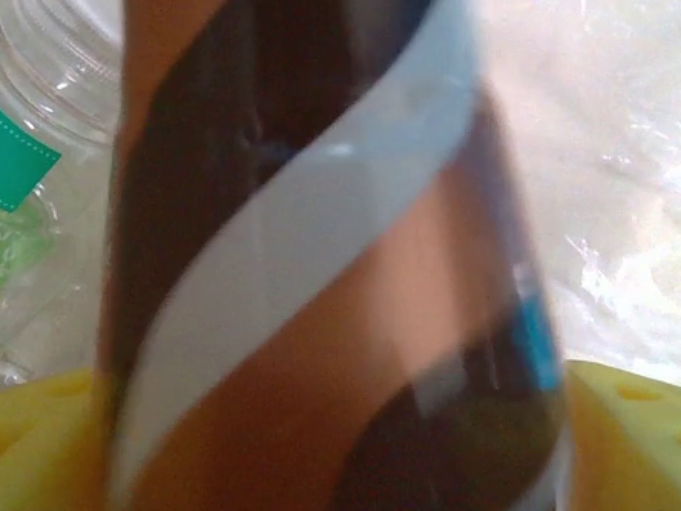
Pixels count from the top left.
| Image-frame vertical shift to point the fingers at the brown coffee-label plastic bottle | up |
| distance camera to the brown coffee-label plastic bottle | 64 mm |
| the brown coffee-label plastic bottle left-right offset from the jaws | 2 mm to the left |
